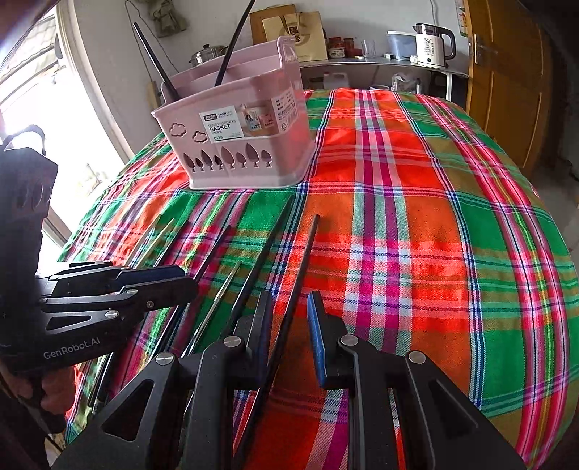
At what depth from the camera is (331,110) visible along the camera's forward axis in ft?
1.076

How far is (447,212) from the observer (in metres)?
0.146

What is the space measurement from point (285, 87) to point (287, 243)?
5.08 inches

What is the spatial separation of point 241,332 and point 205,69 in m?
0.292

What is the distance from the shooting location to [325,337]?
8.1cm

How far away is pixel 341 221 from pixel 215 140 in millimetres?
139

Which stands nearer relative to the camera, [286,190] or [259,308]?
[259,308]

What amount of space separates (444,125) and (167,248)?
0.408 m

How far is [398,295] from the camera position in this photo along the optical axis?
121mm

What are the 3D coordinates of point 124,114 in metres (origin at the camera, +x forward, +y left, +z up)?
(0.899, 0.984, 0.775)

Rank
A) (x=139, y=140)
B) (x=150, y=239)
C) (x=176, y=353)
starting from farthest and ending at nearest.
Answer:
(x=139, y=140), (x=150, y=239), (x=176, y=353)

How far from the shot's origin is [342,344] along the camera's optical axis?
0.249ft

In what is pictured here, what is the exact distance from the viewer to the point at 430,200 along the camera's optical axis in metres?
0.157

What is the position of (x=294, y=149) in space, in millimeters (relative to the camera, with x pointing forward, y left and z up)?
(195, -6, 87)

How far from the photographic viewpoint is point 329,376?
0.214ft

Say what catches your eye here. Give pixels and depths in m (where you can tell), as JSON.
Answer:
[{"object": "kettle", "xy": [432, 45]}, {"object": "pink divided basket", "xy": [245, 144], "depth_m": 0.186}, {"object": "wooden door", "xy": [506, 83]}, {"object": "paper bag", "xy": [308, 36]}, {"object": "bright window", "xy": [33, 119]}]

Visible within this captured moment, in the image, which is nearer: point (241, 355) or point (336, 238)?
point (241, 355)

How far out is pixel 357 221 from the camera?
0.161 m
